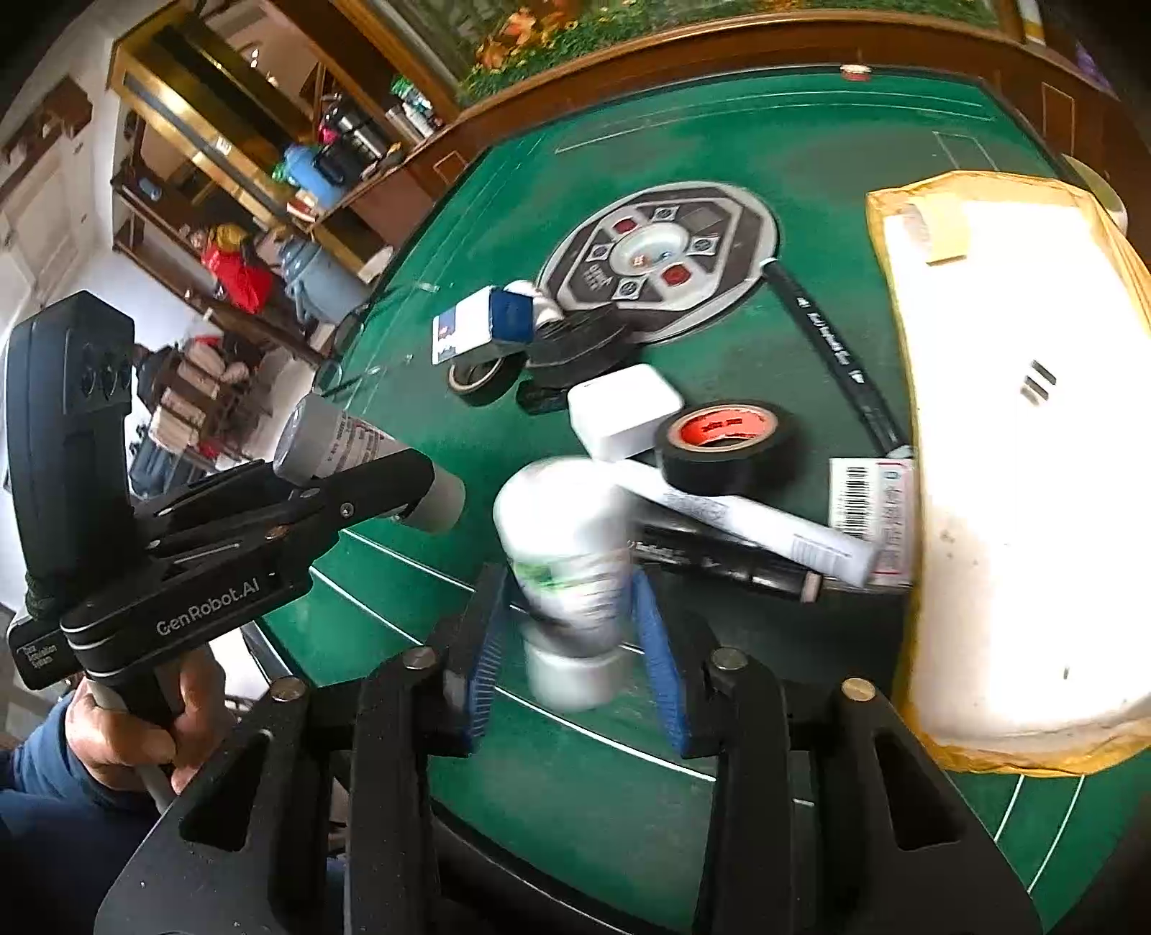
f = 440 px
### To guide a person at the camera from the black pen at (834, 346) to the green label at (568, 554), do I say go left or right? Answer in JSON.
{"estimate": "left"}

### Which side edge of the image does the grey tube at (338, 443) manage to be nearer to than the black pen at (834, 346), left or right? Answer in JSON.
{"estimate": "left"}

